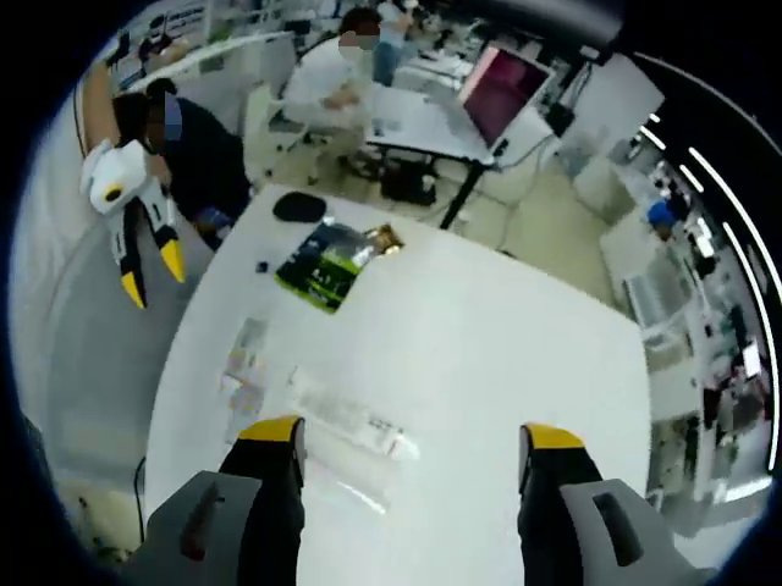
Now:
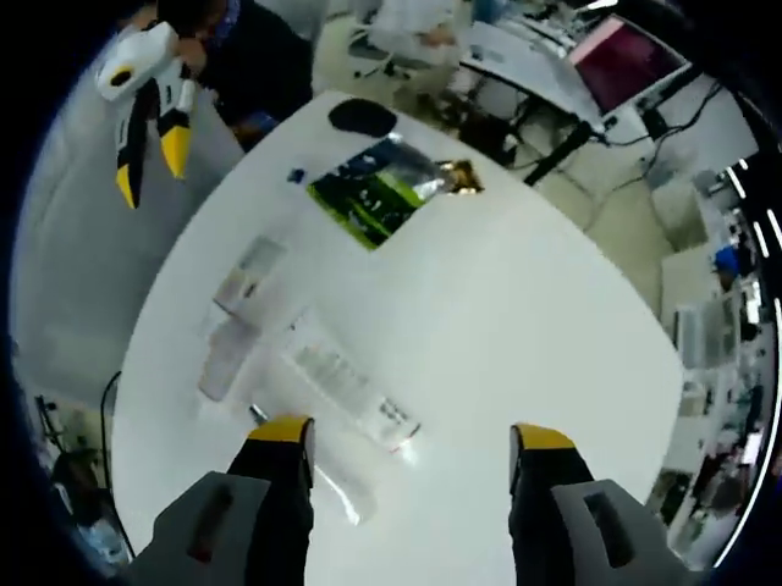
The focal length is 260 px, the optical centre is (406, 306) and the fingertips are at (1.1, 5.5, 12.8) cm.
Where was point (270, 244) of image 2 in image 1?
[258, 324]
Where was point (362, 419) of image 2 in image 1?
[364, 439]
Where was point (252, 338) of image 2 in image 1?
[261, 396]
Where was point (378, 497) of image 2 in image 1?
[389, 496]
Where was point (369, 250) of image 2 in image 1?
[331, 315]
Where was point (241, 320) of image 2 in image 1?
[250, 385]
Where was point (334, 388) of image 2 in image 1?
[334, 419]
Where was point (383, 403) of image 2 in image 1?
[378, 424]
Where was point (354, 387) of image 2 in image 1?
[349, 415]
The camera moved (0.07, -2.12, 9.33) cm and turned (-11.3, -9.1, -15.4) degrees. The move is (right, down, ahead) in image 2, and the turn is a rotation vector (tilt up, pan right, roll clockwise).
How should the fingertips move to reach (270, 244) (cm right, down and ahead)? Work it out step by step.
Match in image 1: (258, 324)
Lens distortion: too large to triangulate
Estimated depth ~ 22.4 cm
Right of the camera ~ -13.3 cm
Down from the camera ~ -6.0 cm
From the fingertips = (right, down, depth) - fingertips = (-13.3, -6.0, 22.4) - (1.1, 5.5, 12.8) = (-14.4, -11.5, 9.6) cm
If I closed now, would that point be between the fingertips? no
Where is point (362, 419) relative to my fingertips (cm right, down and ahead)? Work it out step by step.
Match in image 1: (364, 439)
Lens distortion: too large to triangulate
Estimated depth ~ 21.5 cm
Right of the camera ~ -4.0 cm
Down from the camera ~ 10.2 cm
From the fingertips = (right, down, depth) - fingertips = (-4.0, 10.2, 21.5) - (1.1, 5.5, 12.8) = (-5.1, 4.7, 8.7) cm
If I closed now, would that point be between the fingertips? no
